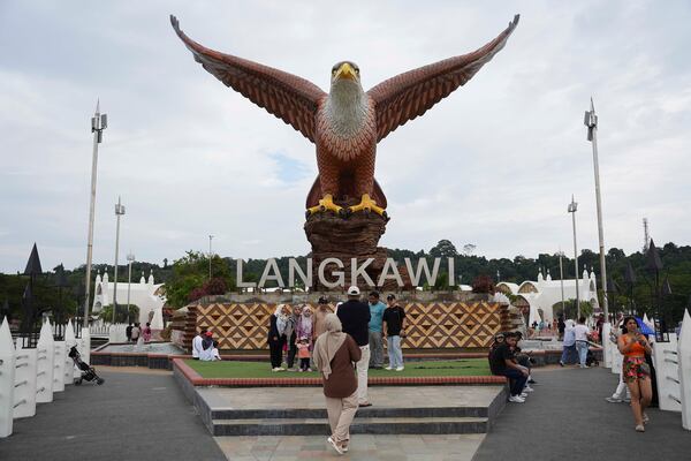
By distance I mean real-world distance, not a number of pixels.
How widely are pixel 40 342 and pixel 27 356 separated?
1.68m

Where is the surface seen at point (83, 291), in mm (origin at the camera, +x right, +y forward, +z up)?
(-10243, 23172, -2364)

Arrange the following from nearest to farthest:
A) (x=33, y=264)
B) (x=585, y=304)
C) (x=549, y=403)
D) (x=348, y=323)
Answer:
(x=348, y=323), (x=549, y=403), (x=33, y=264), (x=585, y=304)

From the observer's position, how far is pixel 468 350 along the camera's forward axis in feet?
54.4

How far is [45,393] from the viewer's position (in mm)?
10094

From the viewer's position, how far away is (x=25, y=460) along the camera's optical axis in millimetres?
6000

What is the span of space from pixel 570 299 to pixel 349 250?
174ft

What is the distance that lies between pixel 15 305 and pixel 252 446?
46395 millimetres

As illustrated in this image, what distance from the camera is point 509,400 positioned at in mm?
9242

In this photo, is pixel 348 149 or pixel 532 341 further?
pixel 532 341

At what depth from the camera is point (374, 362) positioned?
11102mm

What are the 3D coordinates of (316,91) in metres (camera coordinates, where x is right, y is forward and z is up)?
(-0.98, 19.83, 4.64)

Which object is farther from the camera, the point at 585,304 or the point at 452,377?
the point at 585,304

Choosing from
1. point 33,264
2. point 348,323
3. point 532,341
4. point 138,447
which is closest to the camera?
point 138,447

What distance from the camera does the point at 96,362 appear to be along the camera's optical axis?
62.2 ft

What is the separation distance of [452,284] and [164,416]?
12.0 m

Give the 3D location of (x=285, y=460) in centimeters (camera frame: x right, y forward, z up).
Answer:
(-59, 575, -223)

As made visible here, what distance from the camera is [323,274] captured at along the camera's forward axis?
1816 centimetres

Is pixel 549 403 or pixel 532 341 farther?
pixel 532 341

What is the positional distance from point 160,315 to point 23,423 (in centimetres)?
3777

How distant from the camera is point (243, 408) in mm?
7293

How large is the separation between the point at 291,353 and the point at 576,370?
24.3ft

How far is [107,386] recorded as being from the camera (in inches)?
494
